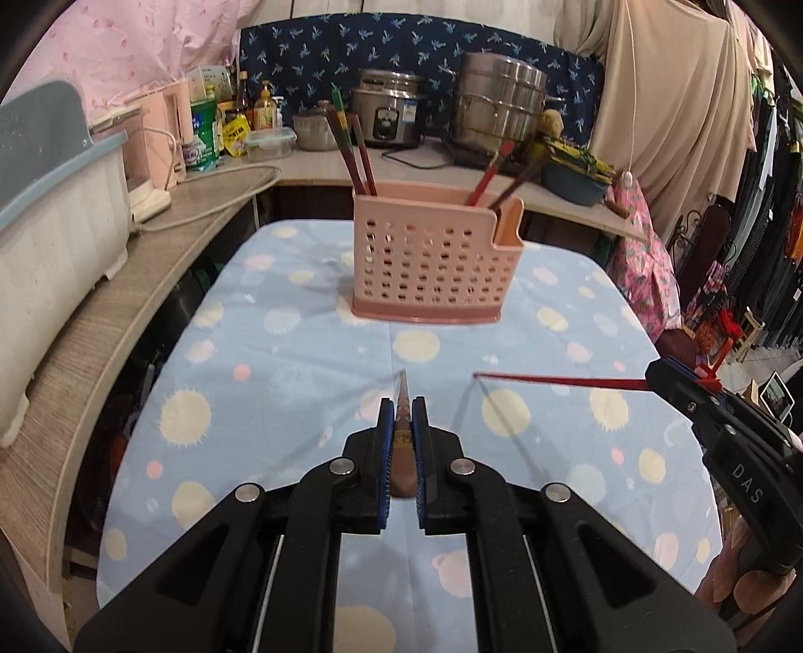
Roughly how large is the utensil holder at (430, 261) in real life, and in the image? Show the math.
Physical size ≈ 15.9 cm
Edge pixels: (433, 323), (440, 185)
Size in pixels = √((440 − 433)² + (323 − 185)²) = 138 px
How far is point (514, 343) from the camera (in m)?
0.350
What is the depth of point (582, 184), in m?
0.693
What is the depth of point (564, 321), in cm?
39.0
